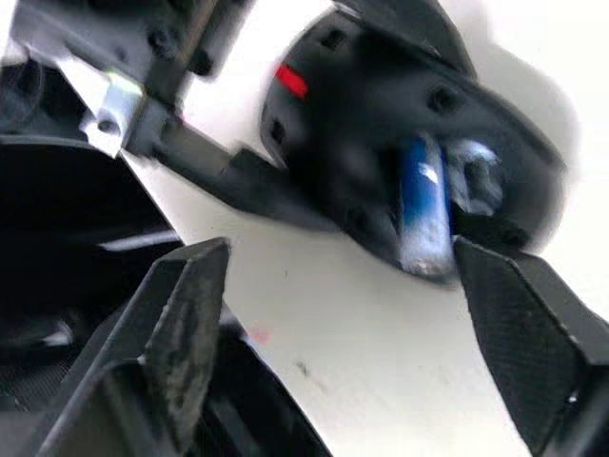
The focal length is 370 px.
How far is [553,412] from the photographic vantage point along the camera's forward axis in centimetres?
6.3

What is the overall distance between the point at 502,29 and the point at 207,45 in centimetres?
8.7

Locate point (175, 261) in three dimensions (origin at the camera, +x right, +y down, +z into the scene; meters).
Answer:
(-0.026, 0.007, 0.077)

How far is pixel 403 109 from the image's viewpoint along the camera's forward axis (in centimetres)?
10.6

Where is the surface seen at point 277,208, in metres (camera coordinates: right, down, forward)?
(-0.009, -0.005, 0.121)

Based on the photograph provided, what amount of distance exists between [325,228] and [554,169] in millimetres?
70

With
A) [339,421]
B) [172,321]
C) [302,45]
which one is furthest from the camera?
[339,421]

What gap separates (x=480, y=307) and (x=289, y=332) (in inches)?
3.73

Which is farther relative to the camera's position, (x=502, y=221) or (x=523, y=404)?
(x=502, y=221)

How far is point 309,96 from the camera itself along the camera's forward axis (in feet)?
0.404

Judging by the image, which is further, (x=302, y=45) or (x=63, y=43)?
(x=302, y=45)

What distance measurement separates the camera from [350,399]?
0.499ft

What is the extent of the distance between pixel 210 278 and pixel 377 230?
5.5cm

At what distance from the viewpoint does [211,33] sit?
102mm

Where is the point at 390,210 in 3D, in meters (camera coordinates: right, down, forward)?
(0.025, -0.004, 0.110)

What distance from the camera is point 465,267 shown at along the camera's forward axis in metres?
0.094

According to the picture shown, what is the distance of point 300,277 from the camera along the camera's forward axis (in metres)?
0.159

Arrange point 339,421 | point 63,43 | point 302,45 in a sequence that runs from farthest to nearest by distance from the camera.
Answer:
point 339,421, point 302,45, point 63,43

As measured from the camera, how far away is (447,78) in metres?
0.102

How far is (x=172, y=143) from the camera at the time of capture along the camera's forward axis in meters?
0.113

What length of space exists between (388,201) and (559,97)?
0.185 ft

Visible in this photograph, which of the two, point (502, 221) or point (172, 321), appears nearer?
point (172, 321)

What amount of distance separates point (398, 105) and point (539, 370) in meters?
0.074
